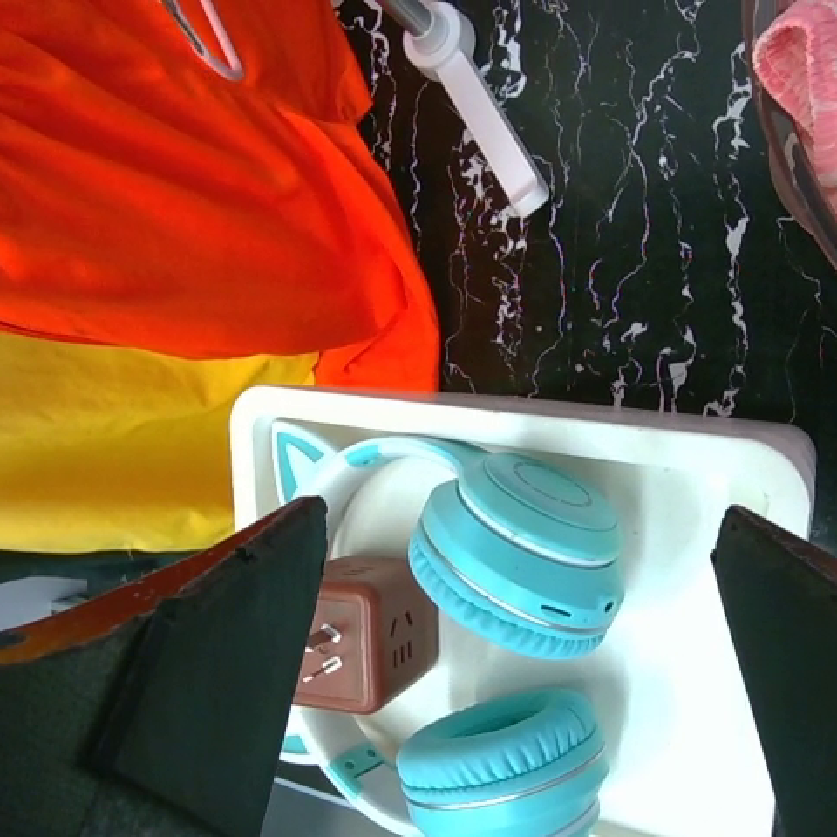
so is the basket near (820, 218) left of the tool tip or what no
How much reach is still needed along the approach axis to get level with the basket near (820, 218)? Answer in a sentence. The approach depth from the fingertips to the basket near (820, 218) is about 0.260 meters.
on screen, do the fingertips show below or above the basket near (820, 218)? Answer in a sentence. In the image, the fingertips are below the basket near (820, 218).
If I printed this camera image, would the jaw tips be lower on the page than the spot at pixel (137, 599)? No.
